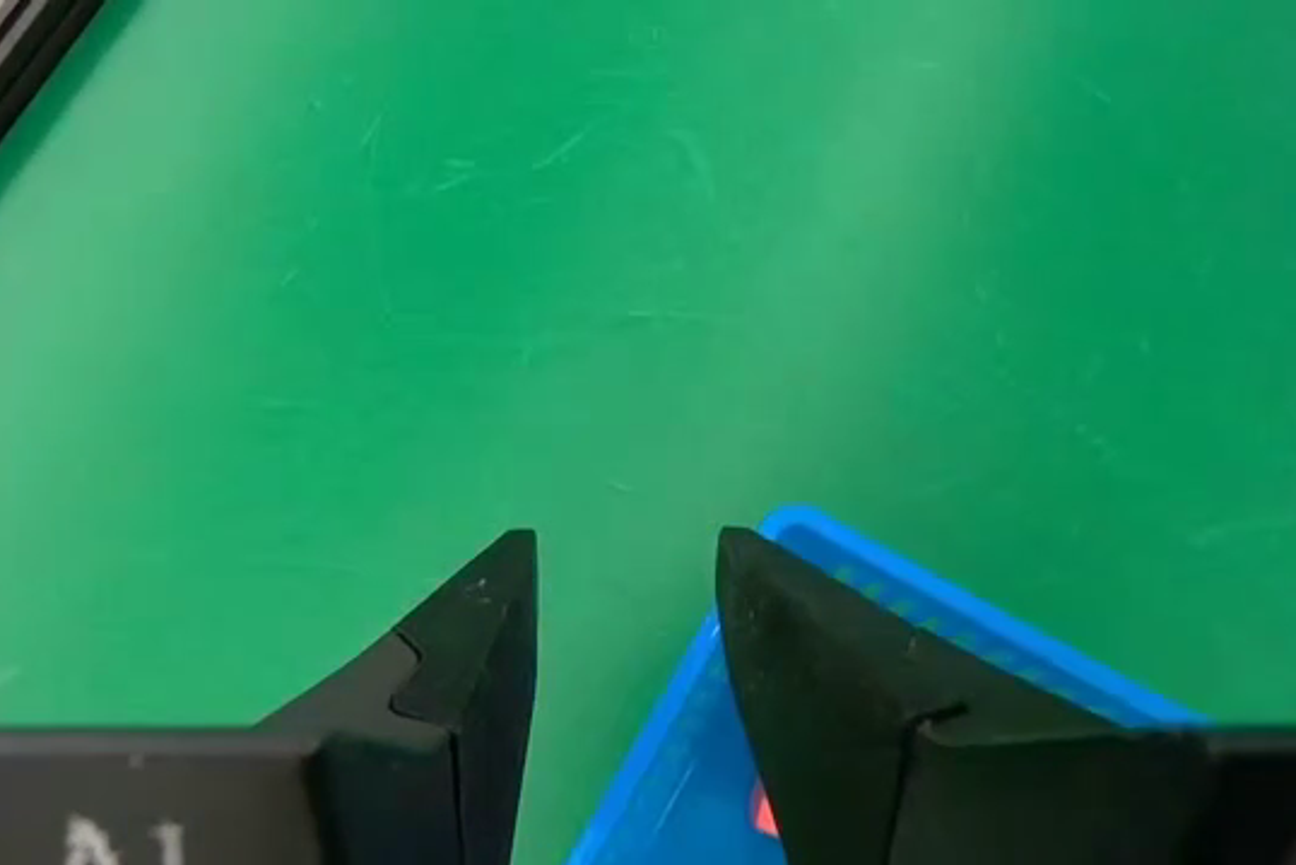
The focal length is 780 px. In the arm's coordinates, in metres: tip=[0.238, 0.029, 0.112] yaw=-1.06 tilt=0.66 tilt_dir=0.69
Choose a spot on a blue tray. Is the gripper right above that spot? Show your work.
Blue tray: at (678, 808)
Spot straight below the gripper: (652, 632)
Error right in the image ≈ 0.005 m
Error up in the image ≈ -0.045 m
Image right, in the arm's axes = (cos(yaw), sin(yaw)) = (cos(-1.06), sin(-1.06)) = (0.489, -0.872)
Image up, in the arm's axes = (-sin(yaw), cos(yaw)) = (0.872, 0.489)
Move = error right * image right + error up * image up = 0.005 * (0.489, -0.872) + (-0.045) * (0.872, 0.489) = (-0.037, -0.026) m
Goal = tip + move = (0.238, 0.029) + (-0.037, -0.026) = (0.201, 0.003) m
Distance to move = sqrt((-0.037)^2 + (-0.026)^2) = 0.045 m
Lined up (within 0.02 m)? 0.045 >= 0.02, so no
